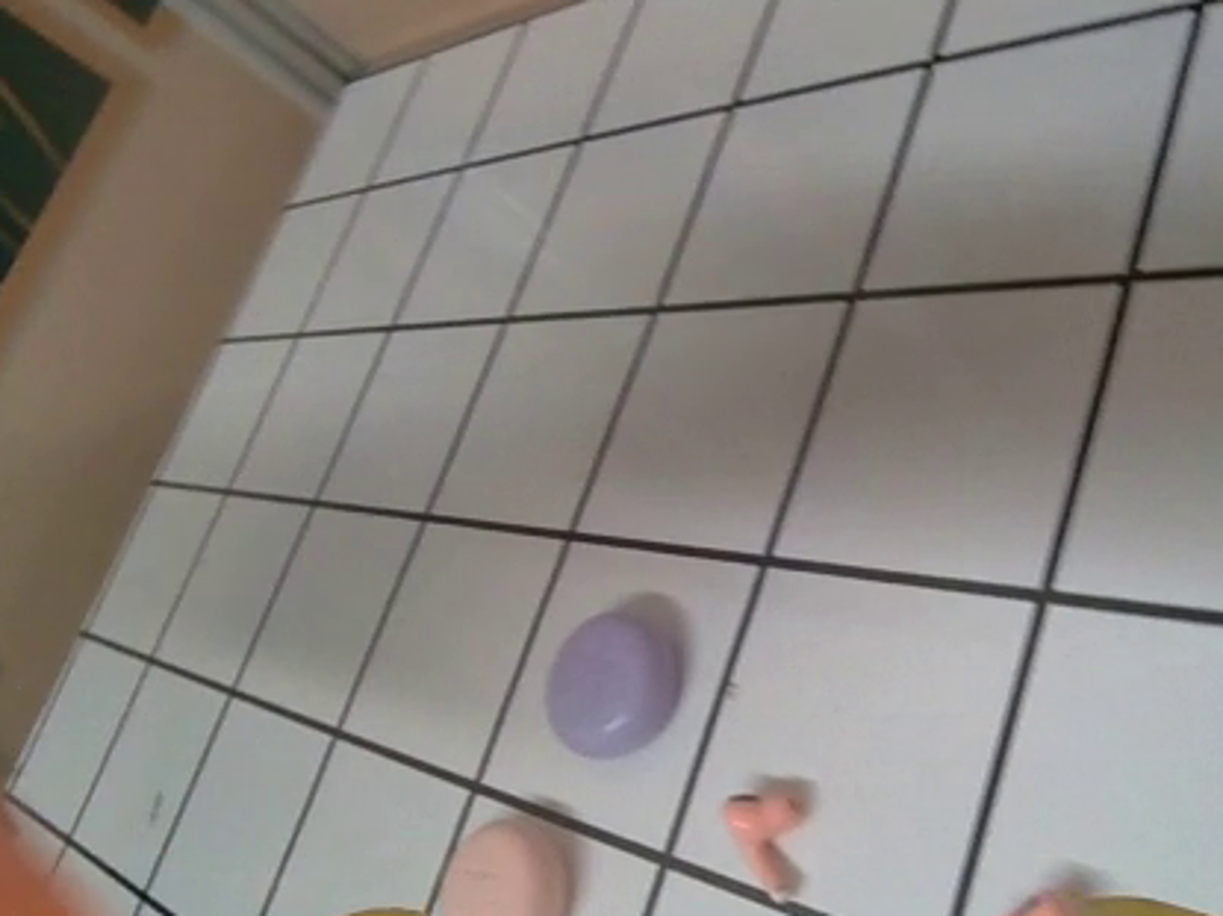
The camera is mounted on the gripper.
What's the actual width across the purple disc?
A) 22 mm
B) 47 mm
Answer:
B
Can you tell how far the purple disc is from the camera?
A) 188 mm
B) 376 mm
C) 749 mm
D) 1494 mm
Answer:
B
